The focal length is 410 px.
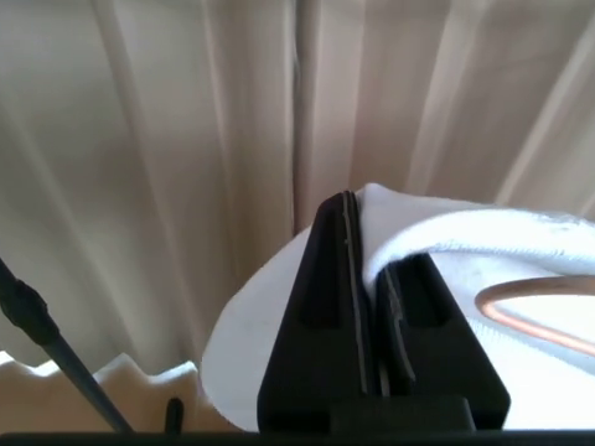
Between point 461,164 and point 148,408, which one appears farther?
point 148,408

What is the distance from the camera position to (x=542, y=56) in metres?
0.509

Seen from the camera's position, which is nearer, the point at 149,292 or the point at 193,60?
the point at 193,60

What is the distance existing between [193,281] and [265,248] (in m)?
0.194

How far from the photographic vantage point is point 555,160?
634mm

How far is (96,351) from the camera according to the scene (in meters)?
1.017

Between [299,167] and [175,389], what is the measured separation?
818 millimetres

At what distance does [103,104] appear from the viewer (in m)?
0.566

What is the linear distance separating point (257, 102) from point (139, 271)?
453 millimetres

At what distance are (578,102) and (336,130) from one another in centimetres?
35.5

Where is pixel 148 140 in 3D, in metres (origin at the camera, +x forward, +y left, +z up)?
(0.615, 0.221, 0.123)

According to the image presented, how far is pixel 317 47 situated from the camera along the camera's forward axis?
0.509 metres

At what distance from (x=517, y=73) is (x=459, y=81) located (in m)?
0.079

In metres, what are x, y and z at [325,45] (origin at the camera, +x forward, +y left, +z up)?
(0.507, -0.036, 0.226)

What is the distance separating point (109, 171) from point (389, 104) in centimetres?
43.9

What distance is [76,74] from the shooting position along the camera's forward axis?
0.533m

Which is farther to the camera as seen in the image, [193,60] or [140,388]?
[140,388]

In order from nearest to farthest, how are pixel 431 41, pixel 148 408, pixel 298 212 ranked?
pixel 431 41
pixel 298 212
pixel 148 408

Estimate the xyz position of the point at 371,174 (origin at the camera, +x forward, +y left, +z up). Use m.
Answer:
(0.666, -0.124, 0.082)

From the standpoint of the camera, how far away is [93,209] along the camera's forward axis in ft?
2.273

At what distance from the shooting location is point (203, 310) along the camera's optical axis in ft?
3.125

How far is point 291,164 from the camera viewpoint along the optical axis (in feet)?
2.114

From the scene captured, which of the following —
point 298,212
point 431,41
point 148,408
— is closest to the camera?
point 431,41
